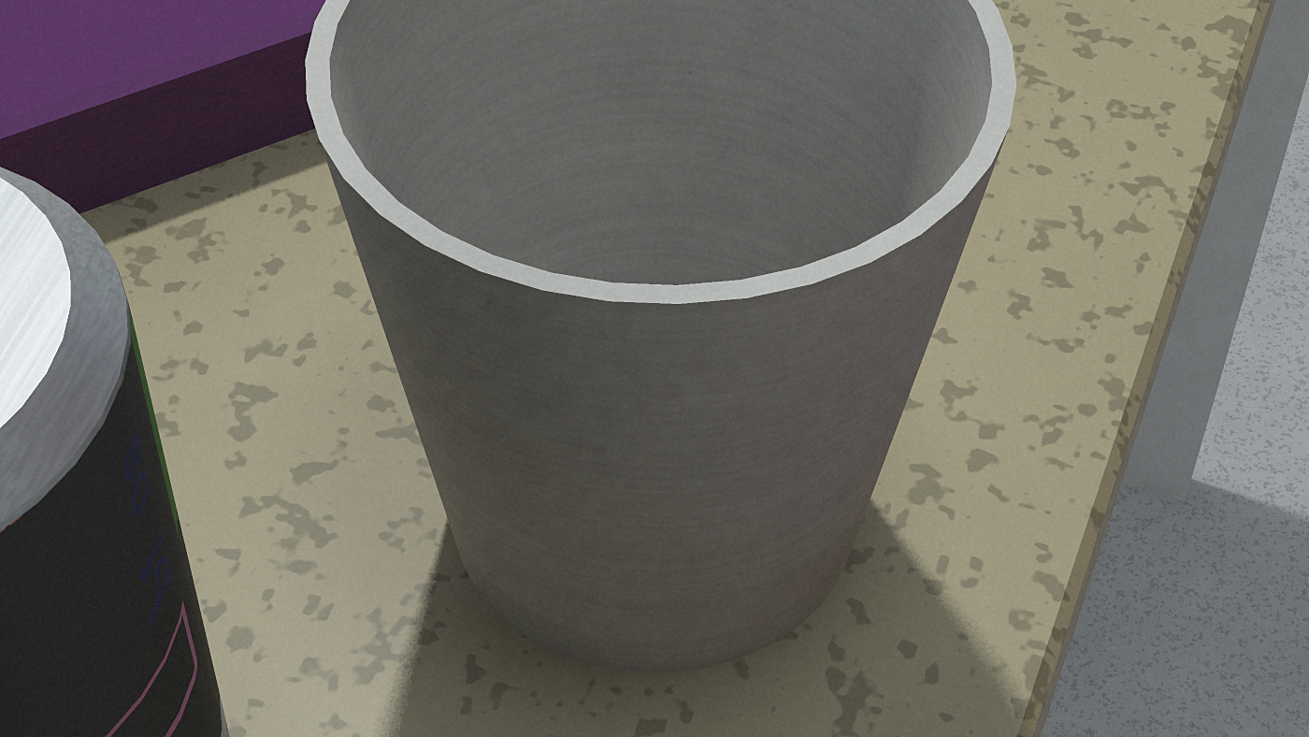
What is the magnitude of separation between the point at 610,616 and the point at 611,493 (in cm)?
3.3

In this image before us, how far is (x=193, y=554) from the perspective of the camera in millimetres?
334

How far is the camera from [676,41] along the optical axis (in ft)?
1.055

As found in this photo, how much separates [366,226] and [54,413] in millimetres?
90

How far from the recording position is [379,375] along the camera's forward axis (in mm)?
360

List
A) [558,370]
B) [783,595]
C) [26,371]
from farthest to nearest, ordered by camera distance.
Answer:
[783,595] → [558,370] → [26,371]

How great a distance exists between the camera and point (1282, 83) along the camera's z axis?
1164mm

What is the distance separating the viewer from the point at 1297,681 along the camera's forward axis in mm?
1313

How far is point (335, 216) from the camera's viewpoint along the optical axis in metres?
0.386

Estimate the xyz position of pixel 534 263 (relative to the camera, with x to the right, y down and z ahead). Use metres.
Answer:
(-0.019, -0.016, 0.339)

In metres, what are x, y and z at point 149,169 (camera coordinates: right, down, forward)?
(-0.089, -0.035, 0.388)

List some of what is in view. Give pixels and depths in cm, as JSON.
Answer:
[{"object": "cup", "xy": [669, 167], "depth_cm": 33.5}]

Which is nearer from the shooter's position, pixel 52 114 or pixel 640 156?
pixel 640 156

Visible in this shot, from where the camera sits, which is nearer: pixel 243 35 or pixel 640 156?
pixel 640 156

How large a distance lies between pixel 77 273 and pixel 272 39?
20.7cm

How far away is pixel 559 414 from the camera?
0.878 ft

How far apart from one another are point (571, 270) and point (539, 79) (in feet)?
0.116

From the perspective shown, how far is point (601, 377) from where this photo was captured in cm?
25.9
